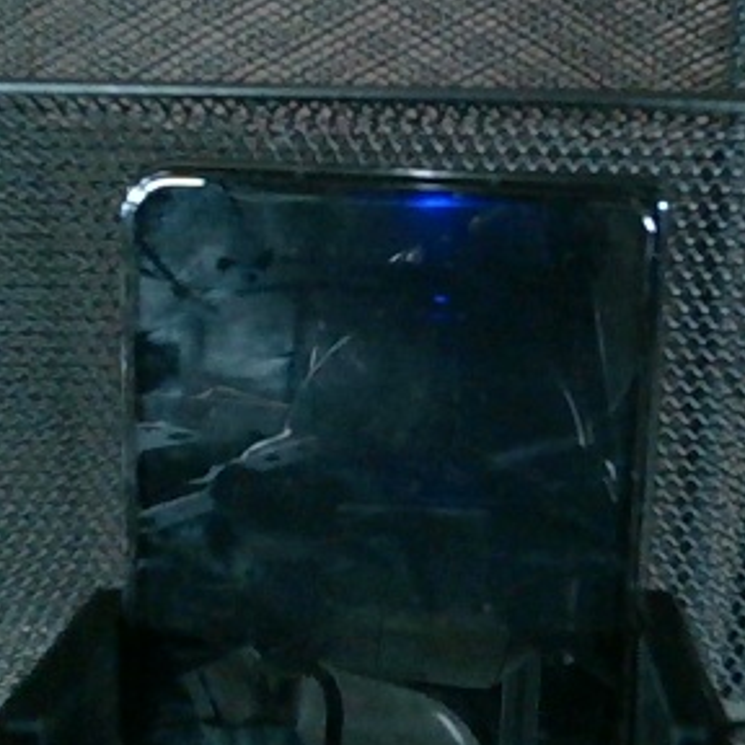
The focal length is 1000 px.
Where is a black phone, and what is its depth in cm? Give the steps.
Location: (394, 368)
Edge pixels: (133, 526), (635, 526)
Apparent span = 635 - 133 = 502 px
True span ≈ 7.0 cm
Depth = focal length * true span / apparent span = 1000 * 7.0 / 502 = 13.9 cm
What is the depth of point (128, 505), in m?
0.14
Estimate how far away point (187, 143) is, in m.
0.15
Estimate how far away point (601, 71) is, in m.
0.28
